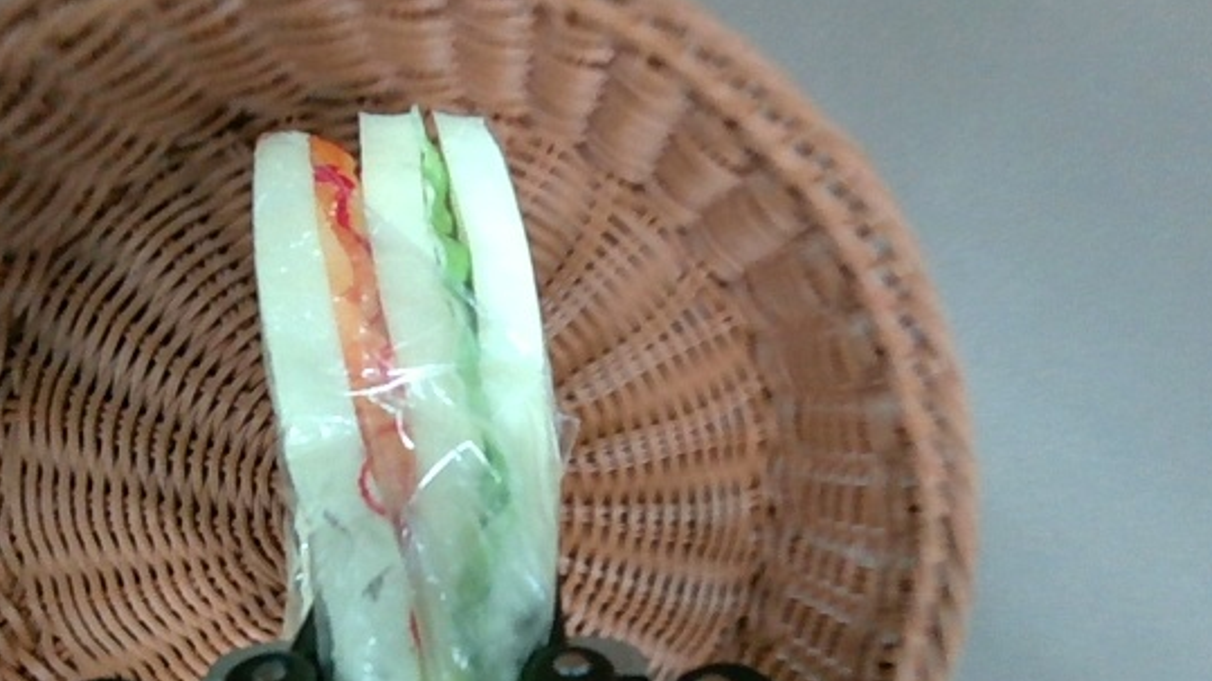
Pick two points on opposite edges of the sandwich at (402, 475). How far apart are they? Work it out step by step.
Physical size ~ 4.1 cm
Endpoints: (290, 489), (558, 458)
Apparent size = sqrt((558 - 290)**2 + (489 - 458)**2) = 270 px
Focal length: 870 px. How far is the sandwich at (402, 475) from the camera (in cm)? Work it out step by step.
Distance from the camera = focal length * physical size / apparent size = 870 * 4.1 / 270 = 13.2 cm
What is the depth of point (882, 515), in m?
0.220
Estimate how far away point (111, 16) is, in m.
0.185
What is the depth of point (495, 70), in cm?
21.4
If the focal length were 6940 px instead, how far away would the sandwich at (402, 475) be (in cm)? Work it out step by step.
Distance from the camera = focal length * physical size / apparent size = 6940 * 4.1 / 270 = 105.4 cm
